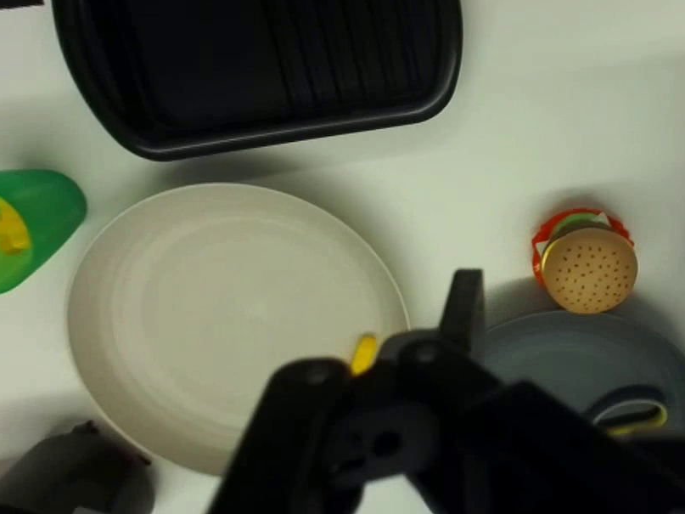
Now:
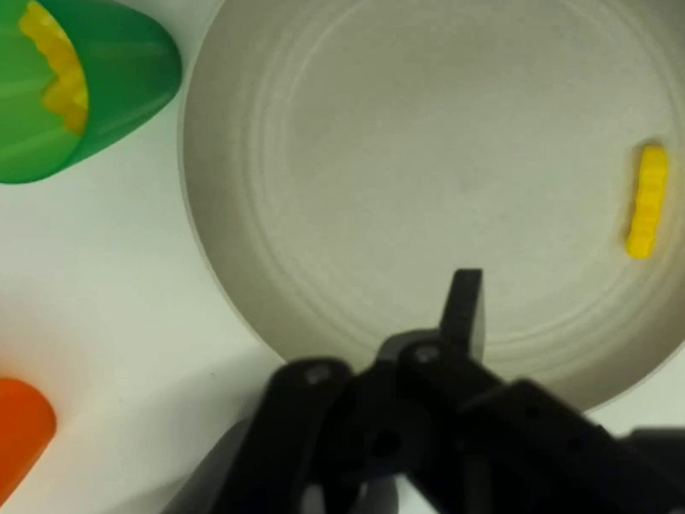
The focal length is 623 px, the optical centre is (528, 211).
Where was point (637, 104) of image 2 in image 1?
[365, 311]
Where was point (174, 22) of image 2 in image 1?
[85, 182]
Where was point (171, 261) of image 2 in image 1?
[33, 323]
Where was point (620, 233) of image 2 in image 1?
hidden
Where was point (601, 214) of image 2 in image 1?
hidden
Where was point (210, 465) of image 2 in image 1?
[26, 468]
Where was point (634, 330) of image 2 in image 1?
hidden
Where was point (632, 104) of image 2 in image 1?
[362, 311]
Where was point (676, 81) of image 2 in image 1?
[388, 307]
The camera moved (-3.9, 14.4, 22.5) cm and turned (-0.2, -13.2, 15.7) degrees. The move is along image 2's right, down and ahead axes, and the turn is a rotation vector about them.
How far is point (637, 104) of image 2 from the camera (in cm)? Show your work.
Match in image 1: (365, 311)
Lens distortion: small
Without the rotation = (365, 311) rotated by (0.2, 13.2, -15.7) degrees = (542, 326)
Disparity in y = 326 - 104 = 222 px
Pixels from centre = 326 - 211 = 115 px
Depth = (focal length * move down - pixels from centre * move ahead) / disparity = (623 * 14.4 - 115 * 22.5) / 222 = (8971.2 - 2587.5) / 222 = 6383.7 / 222 = 28.8 cm
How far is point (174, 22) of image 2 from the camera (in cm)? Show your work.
Match in image 1: (85, 182)
Lens distortion: small
Without the rotation = (85, 182) rotated by (0.2, 13.2, -15.7) degrees = (279, 272)
Disparity in y = 272 - 22 = 250 px
Pixels from centre = 272 - 211 = 61 px
Depth = (focal length * move down - pixels from centre * move ahead) / disparity = (623 * 14.4 - 61 * 22.5) / 250 = (8971.2 - 1372.5) / 250 = 7598.7 / 250 = 30.4 cm
